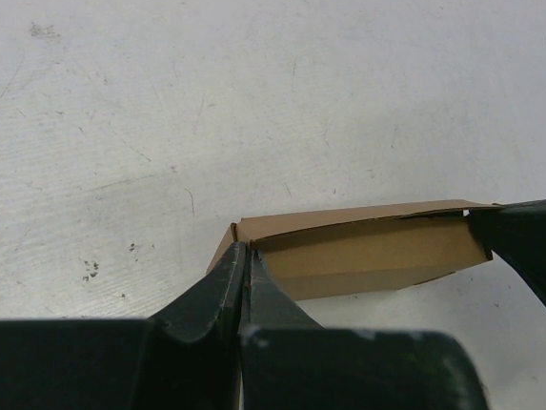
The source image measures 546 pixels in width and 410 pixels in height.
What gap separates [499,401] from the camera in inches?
9.95

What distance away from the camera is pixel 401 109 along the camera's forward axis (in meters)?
0.33

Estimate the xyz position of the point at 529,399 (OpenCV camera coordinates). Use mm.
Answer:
(177, 134, 260)

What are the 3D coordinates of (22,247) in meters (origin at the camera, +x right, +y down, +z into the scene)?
(-0.141, 0.024, 0.202)

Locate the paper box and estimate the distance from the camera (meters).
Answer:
(365, 250), 0.176 meters

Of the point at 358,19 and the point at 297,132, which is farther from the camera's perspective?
the point at 358,19

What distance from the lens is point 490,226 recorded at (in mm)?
181

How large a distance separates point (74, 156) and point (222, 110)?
105 millimetres

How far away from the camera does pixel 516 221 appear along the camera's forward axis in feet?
0.55

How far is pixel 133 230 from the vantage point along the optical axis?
0.22 metres

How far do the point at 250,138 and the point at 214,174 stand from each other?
0.04 meters

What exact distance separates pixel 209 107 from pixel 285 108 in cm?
5.9

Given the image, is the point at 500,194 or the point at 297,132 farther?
the point at 500,194

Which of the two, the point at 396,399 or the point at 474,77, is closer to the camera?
the point at 396,399

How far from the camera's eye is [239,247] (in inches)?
5.43

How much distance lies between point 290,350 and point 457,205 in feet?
0.61

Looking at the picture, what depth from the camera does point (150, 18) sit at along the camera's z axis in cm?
28.2

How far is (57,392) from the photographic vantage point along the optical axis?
0.03 meters
